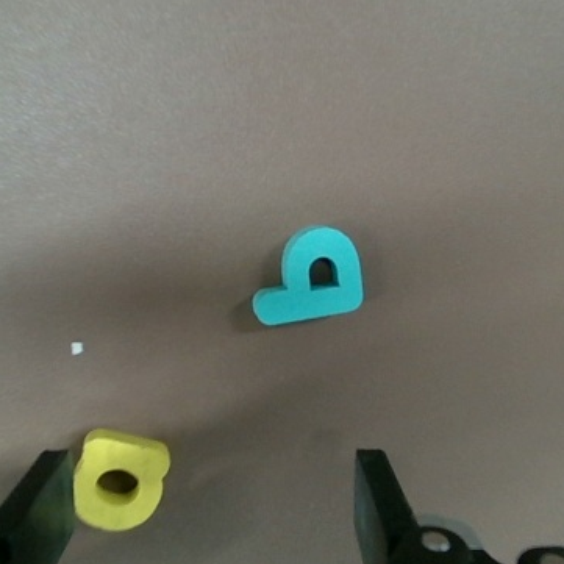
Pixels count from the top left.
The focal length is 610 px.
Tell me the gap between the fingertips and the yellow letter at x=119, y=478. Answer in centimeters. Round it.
3 cm.
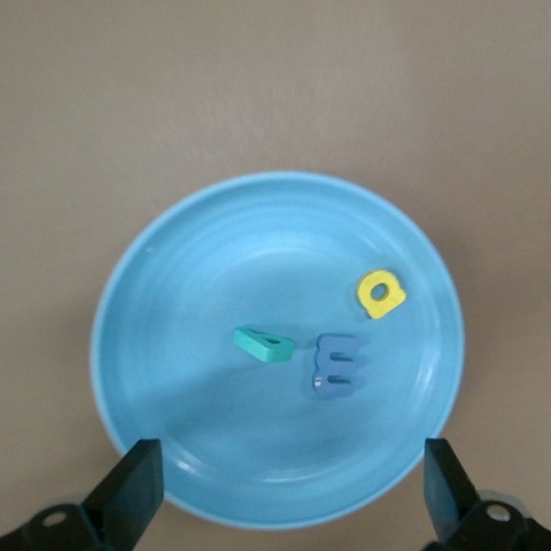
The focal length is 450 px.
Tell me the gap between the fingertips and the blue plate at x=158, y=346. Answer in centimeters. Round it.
11 cm.
